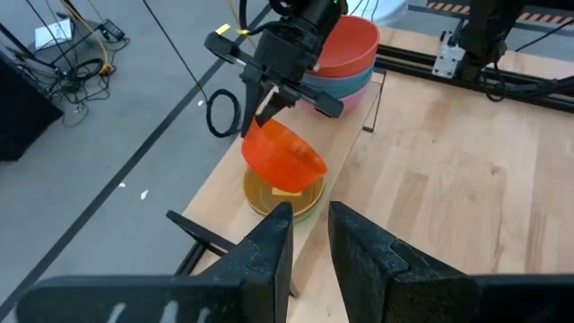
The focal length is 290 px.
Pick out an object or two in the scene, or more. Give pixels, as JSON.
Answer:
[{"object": "yellow bowl", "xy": [279, 199]}]

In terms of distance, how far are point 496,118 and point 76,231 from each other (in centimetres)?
189.2

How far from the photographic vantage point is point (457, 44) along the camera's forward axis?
26.64 inches

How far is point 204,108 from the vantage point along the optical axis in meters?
1.915

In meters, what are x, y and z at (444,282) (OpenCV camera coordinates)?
(0.023, 0.017, 0.042)

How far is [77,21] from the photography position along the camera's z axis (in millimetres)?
2371

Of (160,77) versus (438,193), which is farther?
(160,77)

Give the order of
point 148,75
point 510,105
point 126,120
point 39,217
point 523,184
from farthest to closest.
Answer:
point 148,75 > point 126,120 > point 39,217 > point 510,105 > point 523,184

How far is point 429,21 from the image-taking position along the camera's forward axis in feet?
6.060

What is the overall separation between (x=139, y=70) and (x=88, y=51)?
21.13 inches

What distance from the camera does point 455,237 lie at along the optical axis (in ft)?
1.758

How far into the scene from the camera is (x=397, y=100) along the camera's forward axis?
724mm

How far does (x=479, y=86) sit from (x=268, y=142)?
0.623 meters

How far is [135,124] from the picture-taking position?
1.903m

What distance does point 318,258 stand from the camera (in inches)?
21.36

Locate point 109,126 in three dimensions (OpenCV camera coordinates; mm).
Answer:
(-1194, -258, 1916)

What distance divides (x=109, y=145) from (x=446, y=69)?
1.891 metres
